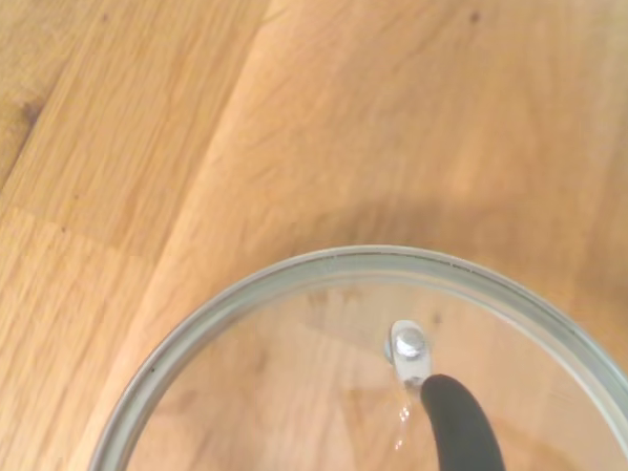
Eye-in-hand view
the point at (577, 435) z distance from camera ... 21.1 cm.
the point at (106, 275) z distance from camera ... 19.0 cm.
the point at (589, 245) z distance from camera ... 24.6 cm.
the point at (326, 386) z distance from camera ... 20.1 cm.
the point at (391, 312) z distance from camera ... 20.9 cm.
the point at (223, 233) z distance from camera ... 20.2 cm.
